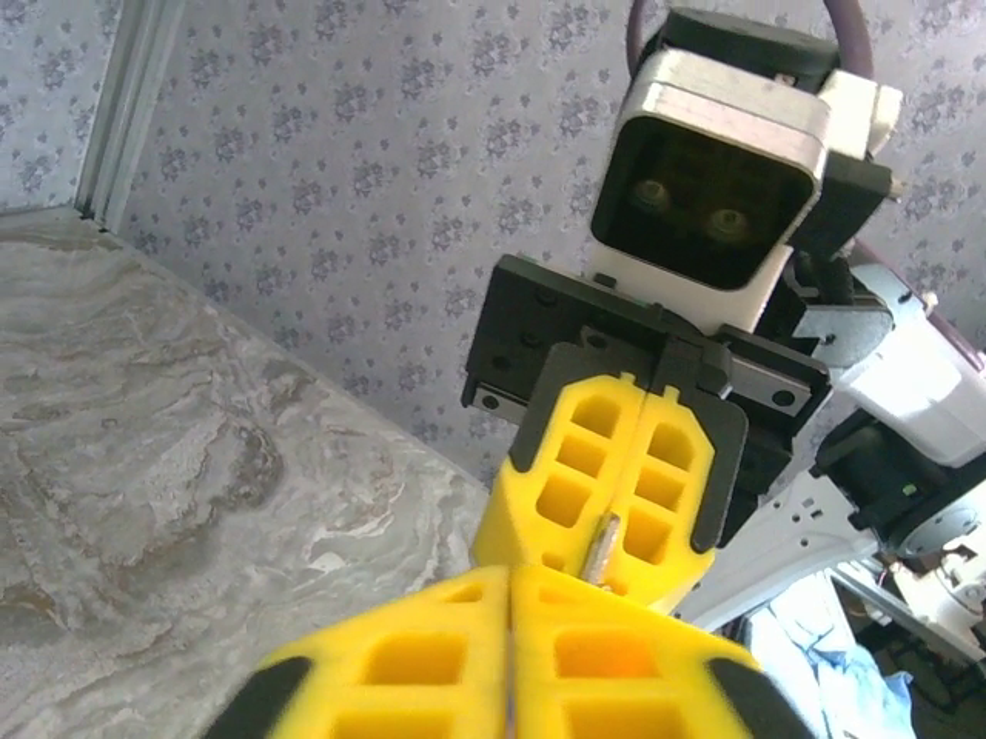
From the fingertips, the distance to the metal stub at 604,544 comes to 4 cm.
